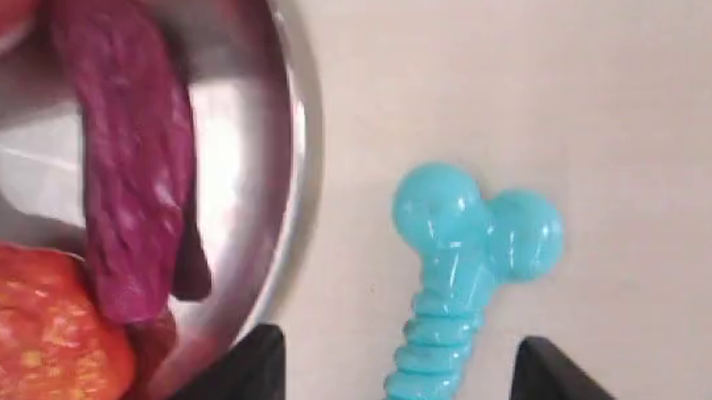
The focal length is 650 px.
If the purple sweet potato stays put and the turquoise bone is nudged so they separate, which way is the turquoise bone nudged, right or left, as the camera sees it?

right

If you rotated this photo by 180 degrees, would the orange pumpkin be the lower of the two, compared with the purple sweet potato?

no

Someone who gets it right says the purple sweet potato is on which side of the gripper in the camera view, right or left?

left

Which way must the camera pan, left or right, for the orange pumpkin to arrive at the middle of the frame?

left

When pixel columns are numbered from the right, which object has the smaller column index, the turquoise bone or the orange pumpkin?

the turquoise bone

